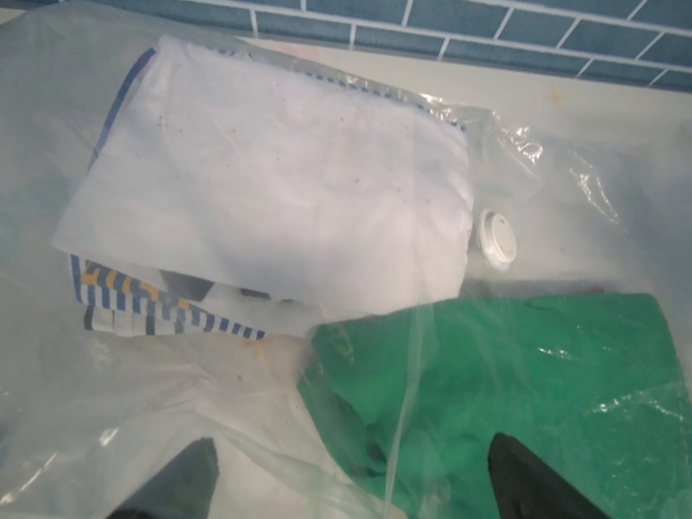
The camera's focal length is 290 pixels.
distance camera to pixel 569,204: 315 mm.
camera range to pixel 243,148: 195 mm.
pixel 592,403 depth (from camera): 214 mm.
pixel 272,425 distance to camera: 223 mm.
distance camera to pixel 141,123: 194 mm.
distance camera to pixel 394,491: 194 mm.
pixel 148,452 z distance from camera: 210 mm.
range pixel 272,425 to pixel 141,123: 217 mm.
